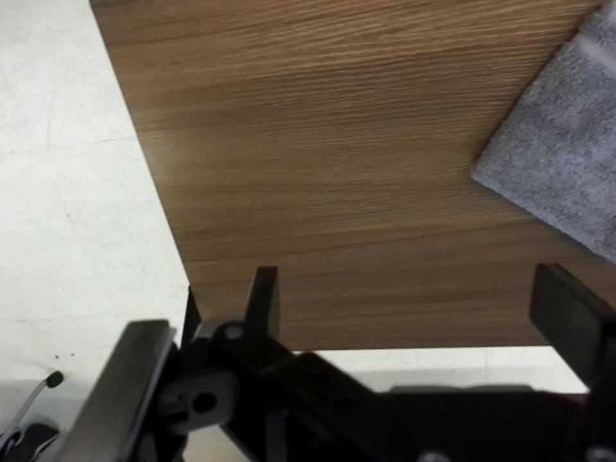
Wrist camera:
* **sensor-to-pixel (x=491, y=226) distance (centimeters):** 48.9
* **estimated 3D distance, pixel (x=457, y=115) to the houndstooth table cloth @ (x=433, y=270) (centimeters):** not visible
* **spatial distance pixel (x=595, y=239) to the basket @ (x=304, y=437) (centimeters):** not found
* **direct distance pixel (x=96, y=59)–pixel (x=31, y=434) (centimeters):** 170.9
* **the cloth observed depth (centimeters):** 41.8
